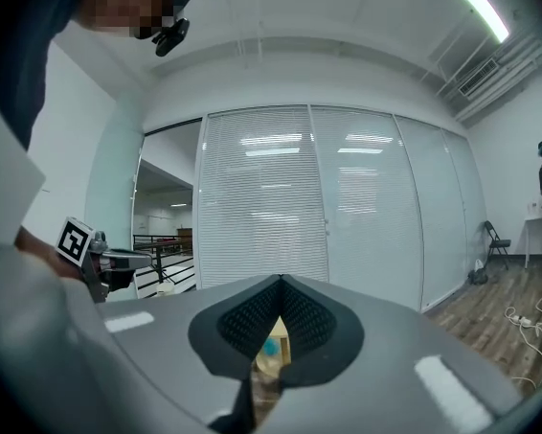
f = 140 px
how far between the spot at pixel [215, 191] and the spot at pixel [260, 241]
Measure in metres. -> 0.60
Along the viewing direction, how far away is the spot at pixel [260, 241], in metres? -> 1.21
The spot at pixel [368, 239] — depth, in metres? -> 1.13
Is distance camera to the spot at pixel [277, 269] smaller than 0.79 m? -> Nope.
